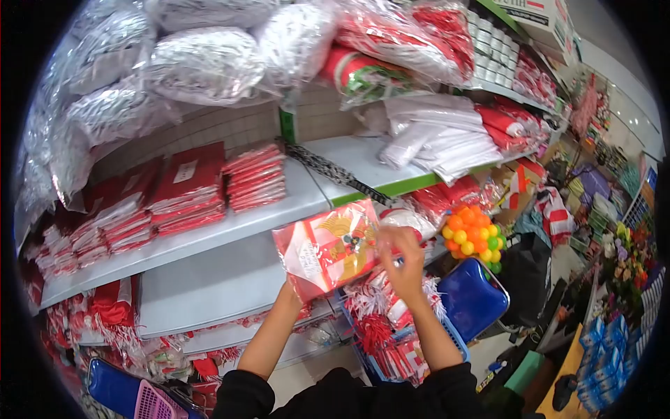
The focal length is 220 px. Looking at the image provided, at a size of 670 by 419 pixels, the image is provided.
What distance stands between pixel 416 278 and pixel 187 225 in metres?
0.484

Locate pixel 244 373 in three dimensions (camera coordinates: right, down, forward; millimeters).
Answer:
(-188, 306, 287)

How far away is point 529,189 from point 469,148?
0.859m

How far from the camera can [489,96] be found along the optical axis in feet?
2.885

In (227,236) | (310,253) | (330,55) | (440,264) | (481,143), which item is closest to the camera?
(330,55)

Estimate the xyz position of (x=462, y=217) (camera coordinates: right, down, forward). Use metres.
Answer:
(0.488, 0.024, 0.784)

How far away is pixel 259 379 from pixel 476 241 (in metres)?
0.882

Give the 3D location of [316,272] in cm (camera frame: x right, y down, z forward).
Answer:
(-4.8, 10.9, 37.1)

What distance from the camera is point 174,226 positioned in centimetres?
38.0

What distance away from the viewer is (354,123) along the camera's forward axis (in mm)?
794

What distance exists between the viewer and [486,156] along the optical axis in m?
0.711

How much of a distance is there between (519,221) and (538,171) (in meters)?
0.606

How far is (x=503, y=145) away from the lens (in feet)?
2.460

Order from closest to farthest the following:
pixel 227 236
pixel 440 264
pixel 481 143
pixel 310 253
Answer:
pixel 310 253
pixel 227 236
pixel 481 143
pixel 440 264

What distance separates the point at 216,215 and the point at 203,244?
0.270ft

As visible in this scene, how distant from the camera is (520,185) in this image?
103.7cm

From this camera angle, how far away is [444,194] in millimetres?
878

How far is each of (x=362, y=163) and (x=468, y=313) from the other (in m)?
1.045

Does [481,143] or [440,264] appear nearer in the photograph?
[481,143]

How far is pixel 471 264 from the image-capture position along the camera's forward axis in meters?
0.814

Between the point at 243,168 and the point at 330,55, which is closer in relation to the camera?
the point at 330,55

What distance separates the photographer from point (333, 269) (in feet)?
1.261

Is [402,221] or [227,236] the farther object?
[402,221]
